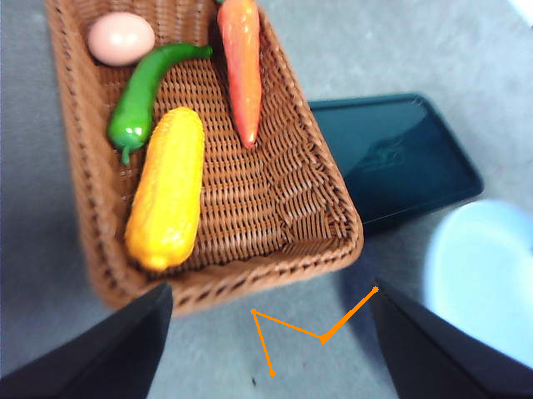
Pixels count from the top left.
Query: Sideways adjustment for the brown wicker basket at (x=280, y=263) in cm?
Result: right: 0.4
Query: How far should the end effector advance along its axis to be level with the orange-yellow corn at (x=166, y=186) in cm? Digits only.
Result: 14.3
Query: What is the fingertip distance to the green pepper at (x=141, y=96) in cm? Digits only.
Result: 24.2
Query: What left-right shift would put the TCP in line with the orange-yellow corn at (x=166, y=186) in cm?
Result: left: 7.4
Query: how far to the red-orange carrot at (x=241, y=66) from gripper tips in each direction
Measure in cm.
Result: left: 3.1; up: 6.5; forward: 26.9
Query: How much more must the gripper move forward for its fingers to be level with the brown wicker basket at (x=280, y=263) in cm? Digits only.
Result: 12.1
